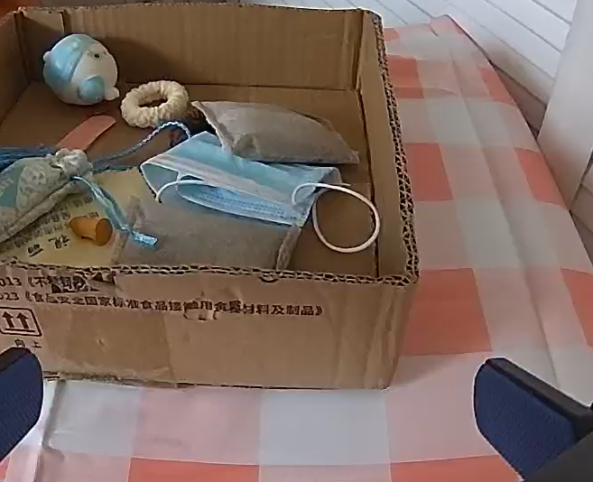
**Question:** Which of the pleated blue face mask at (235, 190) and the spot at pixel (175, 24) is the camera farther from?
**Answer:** spot at pixel (175, 24)

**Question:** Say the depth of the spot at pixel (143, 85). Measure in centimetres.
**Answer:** 46.5

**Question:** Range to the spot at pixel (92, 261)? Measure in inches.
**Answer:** 13.1

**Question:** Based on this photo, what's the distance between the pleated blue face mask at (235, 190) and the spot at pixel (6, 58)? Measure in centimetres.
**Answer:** 21.1

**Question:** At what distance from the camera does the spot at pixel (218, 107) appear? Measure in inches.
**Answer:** 15.2

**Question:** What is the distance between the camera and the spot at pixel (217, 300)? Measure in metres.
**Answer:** 0.257

